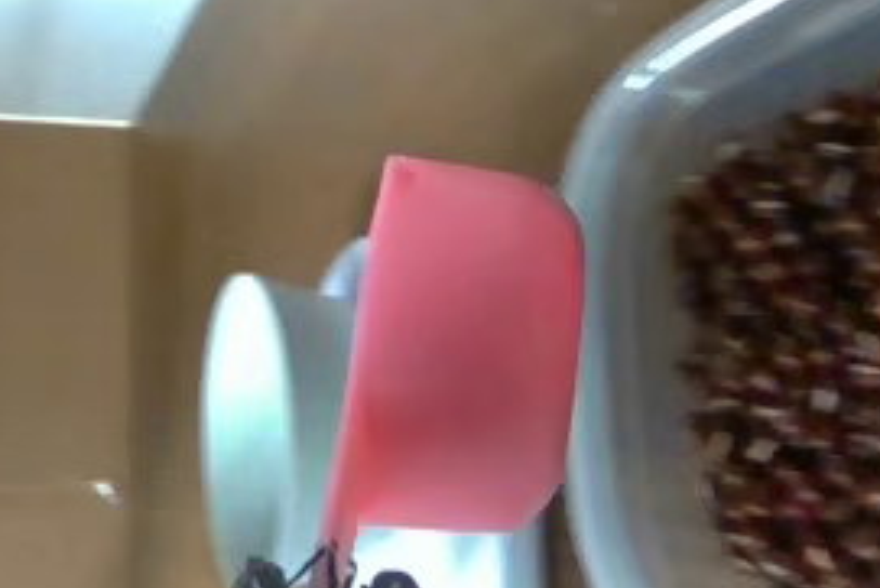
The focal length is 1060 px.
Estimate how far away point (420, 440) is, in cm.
10.9
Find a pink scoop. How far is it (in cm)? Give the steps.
Position in the image: (469, 303)
Edge pixels: (438, 528), (494, 172)
Span in pixels = √((494 - 438)² + (528 - 172)²) = 360 px
Actual span ≈ 4.0 cm
Distance = focal length · actual span / span in pixels = 1060 · 4.0 / 360 = 11.8 cm
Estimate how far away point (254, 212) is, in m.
0.714
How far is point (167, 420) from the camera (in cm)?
97.0
